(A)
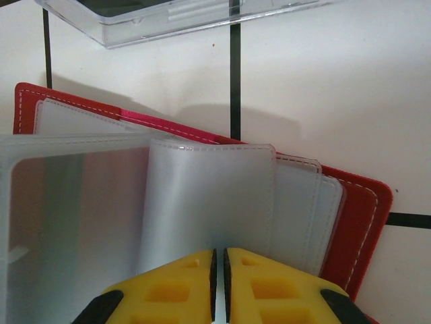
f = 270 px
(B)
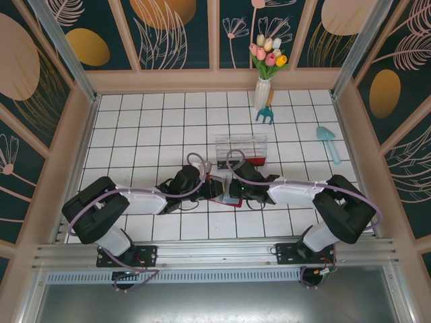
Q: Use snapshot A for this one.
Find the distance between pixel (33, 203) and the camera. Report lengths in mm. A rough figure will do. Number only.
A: 62
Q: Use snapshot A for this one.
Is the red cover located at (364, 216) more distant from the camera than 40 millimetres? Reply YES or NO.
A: YES
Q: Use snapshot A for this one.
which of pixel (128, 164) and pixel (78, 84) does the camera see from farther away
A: pixel (78, 84)
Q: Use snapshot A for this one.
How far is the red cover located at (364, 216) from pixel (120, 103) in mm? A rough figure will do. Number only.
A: 103
